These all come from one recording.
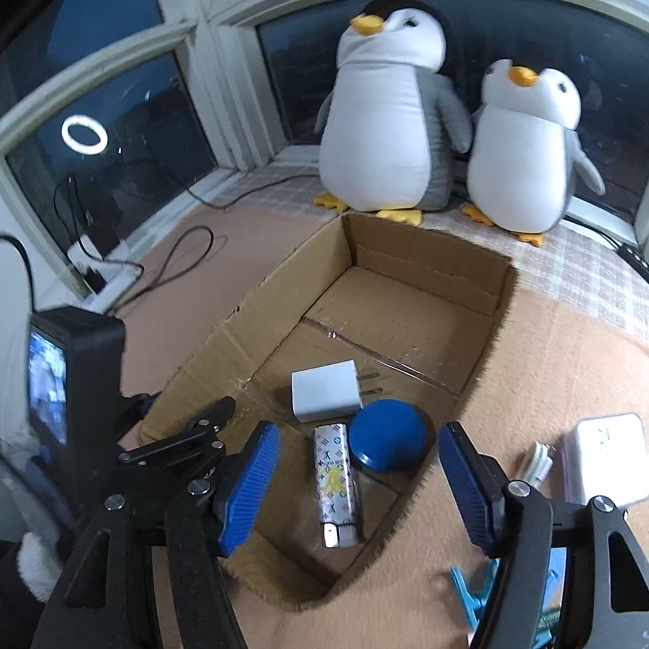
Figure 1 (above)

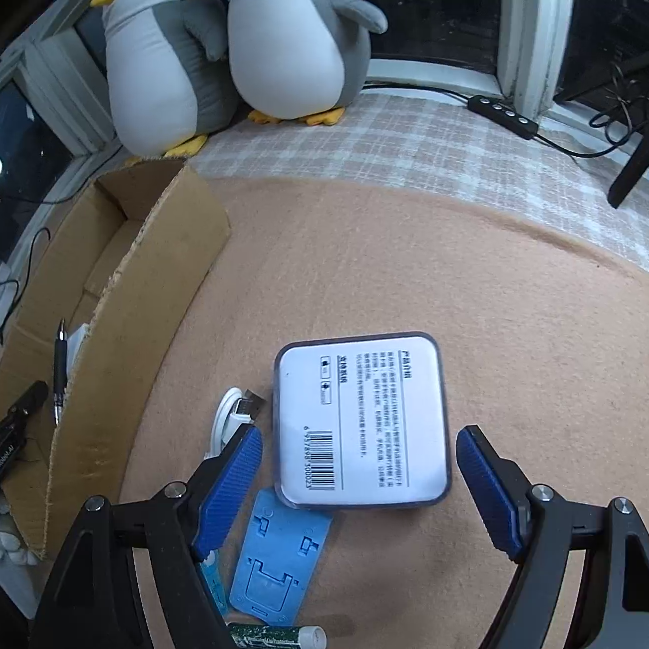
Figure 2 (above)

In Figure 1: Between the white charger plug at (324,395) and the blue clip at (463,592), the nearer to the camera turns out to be the blue clip.
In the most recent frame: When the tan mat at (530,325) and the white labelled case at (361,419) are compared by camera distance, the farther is the tan mat.
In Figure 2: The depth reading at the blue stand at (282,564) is 117 millimeters.
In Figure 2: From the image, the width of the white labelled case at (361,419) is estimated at 69 millimeters.
